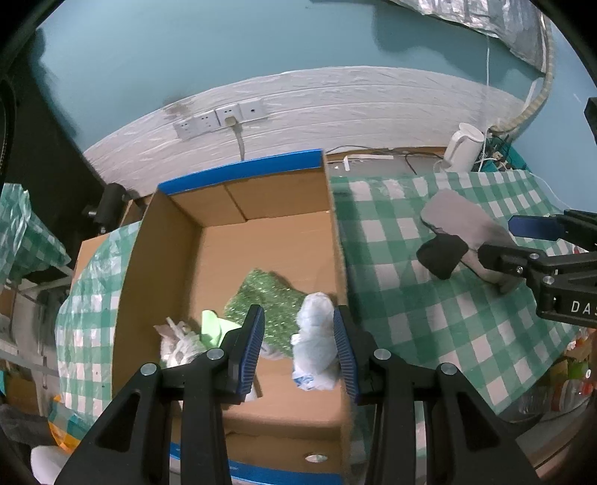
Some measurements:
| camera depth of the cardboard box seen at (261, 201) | 29.6 cm |
